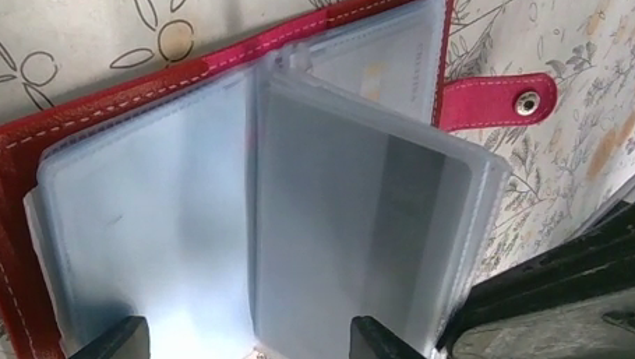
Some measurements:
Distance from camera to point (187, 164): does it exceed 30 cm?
nope
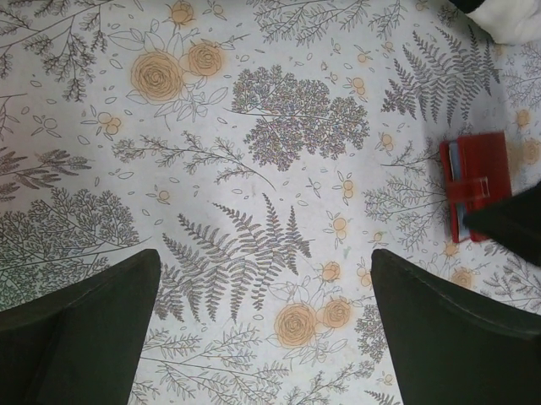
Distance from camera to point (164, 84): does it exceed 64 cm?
nope
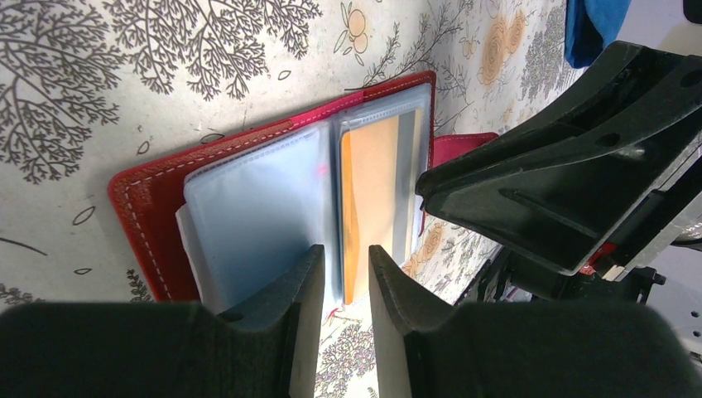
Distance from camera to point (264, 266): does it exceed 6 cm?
yep
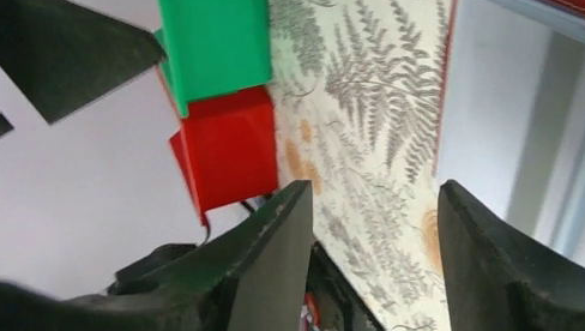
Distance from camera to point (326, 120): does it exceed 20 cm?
yep
